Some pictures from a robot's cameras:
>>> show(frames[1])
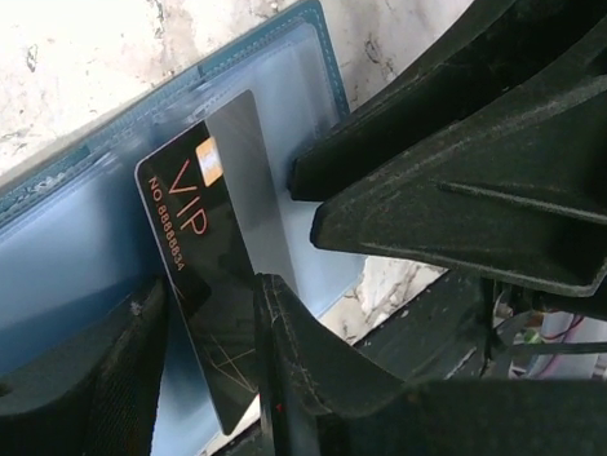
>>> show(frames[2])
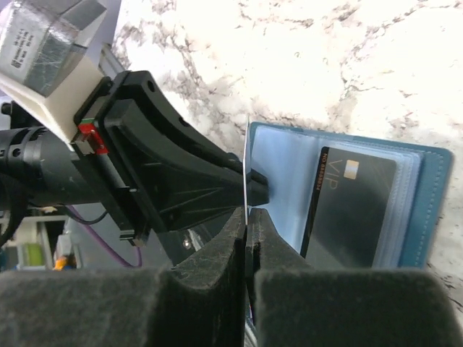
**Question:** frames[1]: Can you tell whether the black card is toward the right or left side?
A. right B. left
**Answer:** B

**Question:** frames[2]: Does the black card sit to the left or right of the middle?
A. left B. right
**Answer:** B

